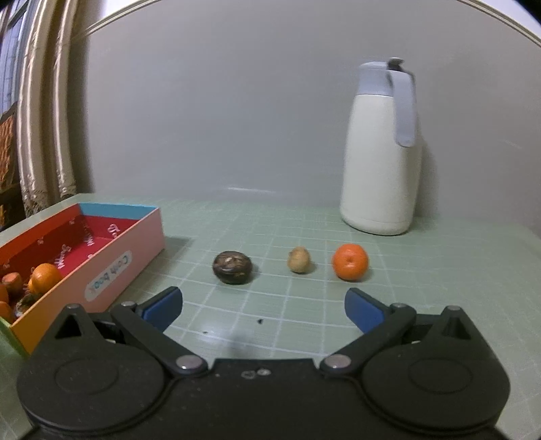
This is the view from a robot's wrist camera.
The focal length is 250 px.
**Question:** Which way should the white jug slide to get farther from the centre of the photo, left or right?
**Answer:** Right.

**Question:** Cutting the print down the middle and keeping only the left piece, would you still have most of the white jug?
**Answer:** No.

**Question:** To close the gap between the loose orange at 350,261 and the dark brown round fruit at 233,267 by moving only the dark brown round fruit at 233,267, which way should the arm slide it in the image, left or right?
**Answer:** Right.

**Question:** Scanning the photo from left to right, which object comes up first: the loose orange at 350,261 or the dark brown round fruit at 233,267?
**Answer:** The dark brown round fruit.

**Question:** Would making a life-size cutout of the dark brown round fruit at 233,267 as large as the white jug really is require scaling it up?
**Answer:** Yes.

